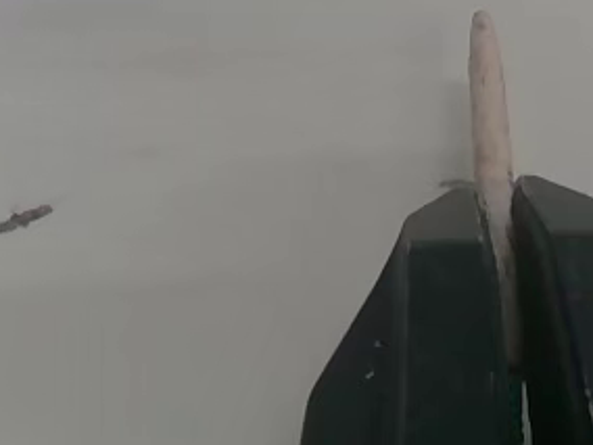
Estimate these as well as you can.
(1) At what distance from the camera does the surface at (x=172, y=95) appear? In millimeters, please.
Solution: 132 mm
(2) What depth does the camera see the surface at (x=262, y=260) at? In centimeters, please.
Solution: 11.6 cm
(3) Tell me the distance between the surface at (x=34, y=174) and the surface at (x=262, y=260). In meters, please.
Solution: 0.038 m
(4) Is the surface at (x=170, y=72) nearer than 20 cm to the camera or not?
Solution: Yes
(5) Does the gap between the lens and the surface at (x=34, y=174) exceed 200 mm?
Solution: No
